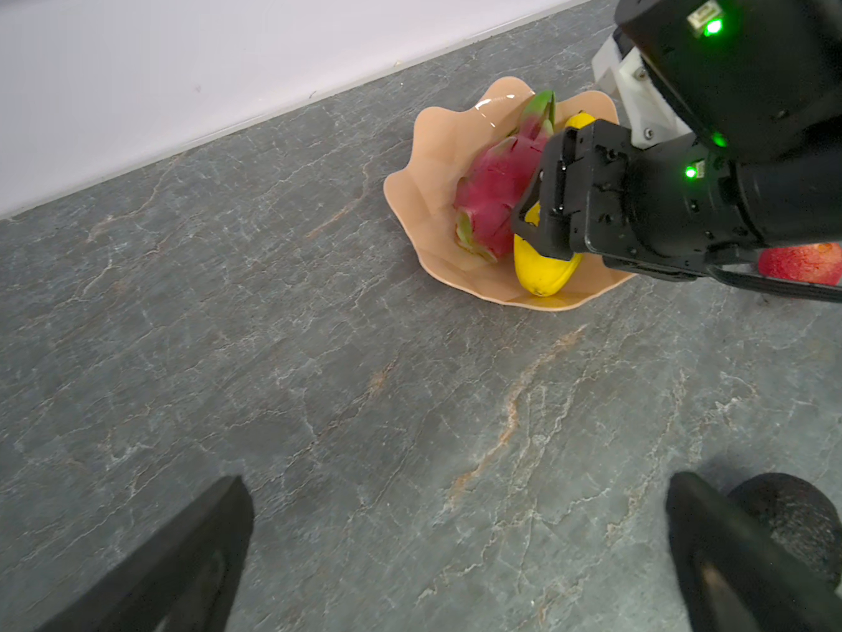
In image terms, the vertical direction the small red apple seen at (811, 263) must move to reach the fruit bowl seen at (450, 134) is up.
Increasing the gripper's distance from the fruit bowl seen at (450, 134) requires a lateral move to the left.
Measured against the fruit bowl seen at (450, 134), the small red apple seen at (811, 263) falls to the right in the image.
The dragon fruit seen at (492, 186), as compared with the small red apple seen at (811, 263), is found further to the left in the image.
